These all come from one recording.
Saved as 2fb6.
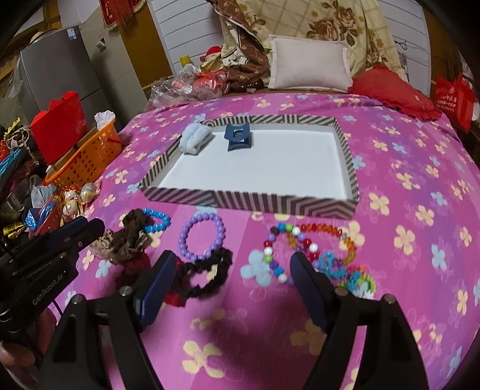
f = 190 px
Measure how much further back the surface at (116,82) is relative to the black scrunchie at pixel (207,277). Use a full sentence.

Compared with the black scrunchie at pixel (207,277), the surface at (116,82) is farther from the lens by 0.945 m.

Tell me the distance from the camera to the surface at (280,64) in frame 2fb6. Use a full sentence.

Relative to the camera, the surface at (280,64) in frame 2fb6 sits at a depth of 0.669 m.

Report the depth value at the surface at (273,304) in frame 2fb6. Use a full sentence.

In camera coordinates, the surface at (273,304) in frame 2fb6 has a depth of 0.158 m.

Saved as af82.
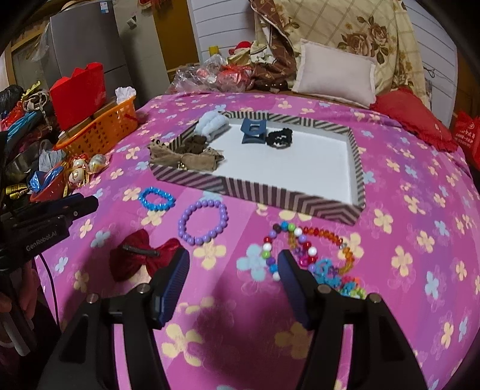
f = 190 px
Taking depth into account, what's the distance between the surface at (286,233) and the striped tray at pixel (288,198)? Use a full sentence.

In the real scene, the surface at (286,233) and the striped tray at pixel (288,198) are separated by 0.042 m, point to point.

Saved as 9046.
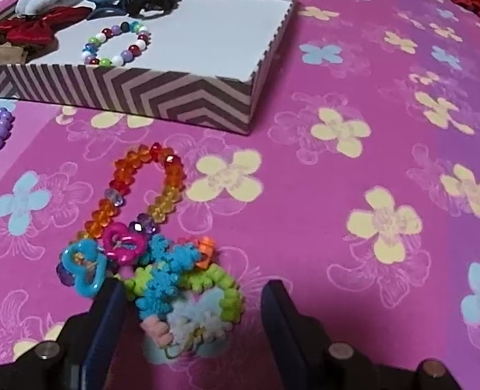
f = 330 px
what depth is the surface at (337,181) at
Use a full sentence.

In this image, the depth of the surface at (337,181) is roughly 0.166 m.

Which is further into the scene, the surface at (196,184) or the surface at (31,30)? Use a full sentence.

In terms of distance to the camera, between the surface at (196,184) and the surface at (31,30) the larger belongs to the surface at (31,30).

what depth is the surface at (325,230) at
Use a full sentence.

The depth of the surface at (325,230) is 0.149 m.

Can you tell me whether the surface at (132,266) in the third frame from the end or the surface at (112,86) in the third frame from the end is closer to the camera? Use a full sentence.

Comparing how far the surface at (132,266) in the third frame from the end and the surface at (112,86) in the third frame from the end are from the camera, the nearer is the surface at (132,266) in the third frame from the end.

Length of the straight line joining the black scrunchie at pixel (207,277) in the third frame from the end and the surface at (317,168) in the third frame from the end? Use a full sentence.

The distance of the black scrunchie at pixel (207,277) in the third frame from the end from the surface at (317,168) in the third frame from the end is about 0.227 m.

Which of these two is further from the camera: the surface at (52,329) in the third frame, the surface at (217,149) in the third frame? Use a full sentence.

Of the surface at (52,329) in the third frame and the surface at (217,149) in the third frame, the more distant from the viewpoint is the surface at (217,149) in the third frame.

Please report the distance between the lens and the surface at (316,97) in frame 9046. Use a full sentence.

The z-distance from the camera to the surface at (316,97) in frame 9046 is 0.208 m.

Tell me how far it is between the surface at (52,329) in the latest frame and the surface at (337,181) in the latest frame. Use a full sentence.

From the surface at (52,329) in the latest frame to the surface at (337,181) in the latest frame it is 0.153 m.

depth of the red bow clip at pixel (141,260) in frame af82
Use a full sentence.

The scene depth at the red bow clip at pixel (141,260) in frame af82 is 0.195 m.

